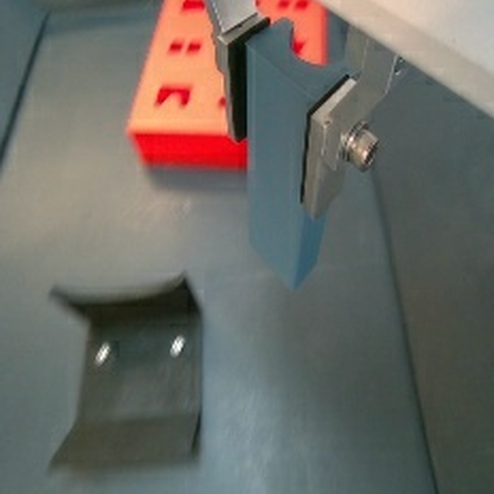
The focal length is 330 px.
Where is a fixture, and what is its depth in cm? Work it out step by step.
Pixel: (128, 373)
Opposite edges: (84, 372), (201, 372)
Span in the image = 201 - 84 = 117 px
Physical span ≈ 11.8 cm
Distance from the camera = focal length · physical span / span in the image = 330 · 11.8 / 117 = 33.3 cm
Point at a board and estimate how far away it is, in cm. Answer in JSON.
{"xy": [203, 84], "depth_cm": 41.1}
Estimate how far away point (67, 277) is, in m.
0.38
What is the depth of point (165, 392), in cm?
31.7
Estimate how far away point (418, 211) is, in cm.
34.5
